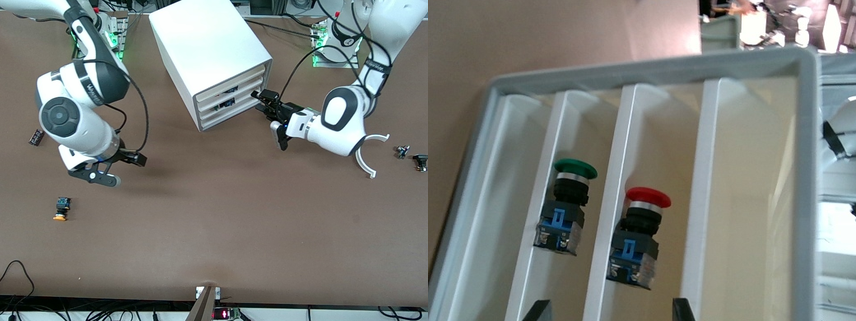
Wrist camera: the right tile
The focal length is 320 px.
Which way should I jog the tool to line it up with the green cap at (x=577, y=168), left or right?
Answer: left
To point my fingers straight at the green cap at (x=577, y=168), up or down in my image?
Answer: up
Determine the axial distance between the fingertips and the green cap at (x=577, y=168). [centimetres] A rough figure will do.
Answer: 11 cm
